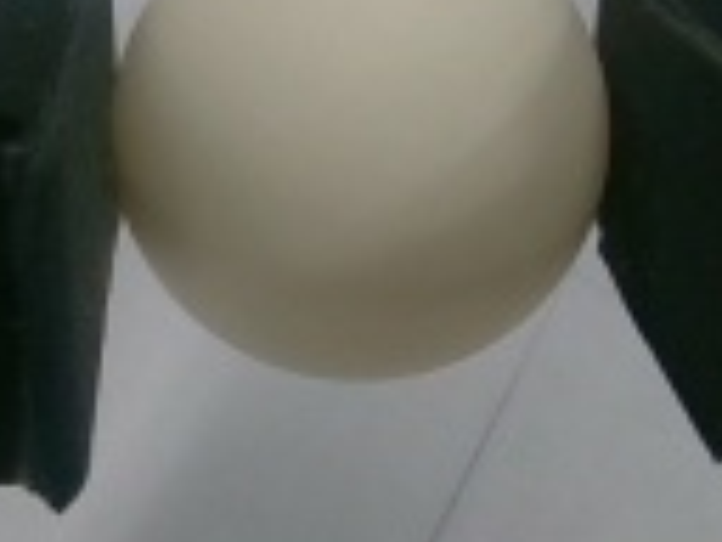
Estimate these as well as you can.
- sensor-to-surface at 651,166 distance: 10 centimetres
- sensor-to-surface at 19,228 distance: 8 centimetres
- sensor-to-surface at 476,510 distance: 18 centimetres
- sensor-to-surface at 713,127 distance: 9 centimetres
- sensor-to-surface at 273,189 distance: 10 centimetres
